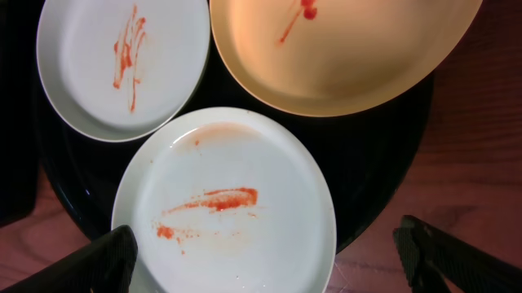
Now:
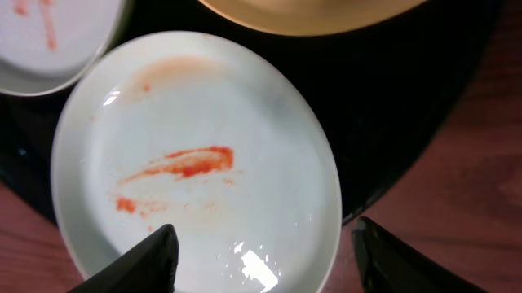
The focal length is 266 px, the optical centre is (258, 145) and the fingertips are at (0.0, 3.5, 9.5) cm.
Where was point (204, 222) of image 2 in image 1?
[228, 248]
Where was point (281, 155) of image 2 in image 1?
[293, 196]
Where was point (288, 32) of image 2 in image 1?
[304, 113]
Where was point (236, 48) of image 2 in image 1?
[268, 120]
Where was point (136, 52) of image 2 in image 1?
[196, 118]
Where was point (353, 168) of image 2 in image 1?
[345, 210]
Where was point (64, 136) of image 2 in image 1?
[129, 172]
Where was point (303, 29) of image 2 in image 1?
[314, 113]
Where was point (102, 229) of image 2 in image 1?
[141, 252]
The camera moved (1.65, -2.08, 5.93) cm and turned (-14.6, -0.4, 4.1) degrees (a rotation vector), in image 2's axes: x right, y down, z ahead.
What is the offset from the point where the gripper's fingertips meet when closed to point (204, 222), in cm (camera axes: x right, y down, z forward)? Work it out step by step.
Same point in image 1: (228, 248)
Lens distortion: small
With the camera's turn undone = (228, 248) rotated by (14.6, 0.4, -4.1) degrees = (236, 177)
Shift in y = 177 - 222 = -45 px
Pixels from centre = 177 - 145 = 32 px
Depth = (focal length × move down - pixels from centre × move ahead) / shift = (266 × (-2.08) - 32 × 5.93) / (-45) = (-553.28 - 189.76) / (-45) = -743.04 / (-45) = 16.5 cm
Right of the camera = (x - centre x) × depth / focal length = (204 - 258) × 16.5 / 266 = -3.3 cm
Down from the camera = (y - centre y) × depth / focal length = (222 - 145) × 16.5 / 266 = 4.8 cm
From the fingertips = (right, down, depth) - fingertips = (-3.3, 4.8, 16.5) - (0.0, 3.5, 9.5) = (-3.3, 1.3, 7.0) cm
Between the fingers? no
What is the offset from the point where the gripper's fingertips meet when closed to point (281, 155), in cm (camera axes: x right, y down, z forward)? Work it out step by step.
Same point in image 1: (293, 196)
Lens distortion: small
With the camera's turn undone = (293, 196) rotated by (14.6, 0.4, -4.1) degrees = (295, 125)
Shift in y = 125 - 155 = -30 px
Pixels from centre = 125 - 145 = -20 px
Depth = (focal length × move down - pixels from centre × move ahead) / shift = (266 × (-2.08) - (-20) × 5.93) / (-30) = (-553.28 - (-118.6)) / (-30) = -434.68 / (-30) = 14.5 cm
Right of the camera = (x - centre x) × depth / focal length = (281 - 258) × 14.5 / 266 = 1.3 cm
Down from the camera = (y - centre y) × depth / focal length = (155 - 145) × 14.5 / 266 = 0.5 cm
From the fingertips = (right, down, depth) - fingertips = (1.3, 0.5, 14.5) - (0.0, 3.5, 9.5) = (1.3, -3.0, 5.0) cm
Between the fingers? no
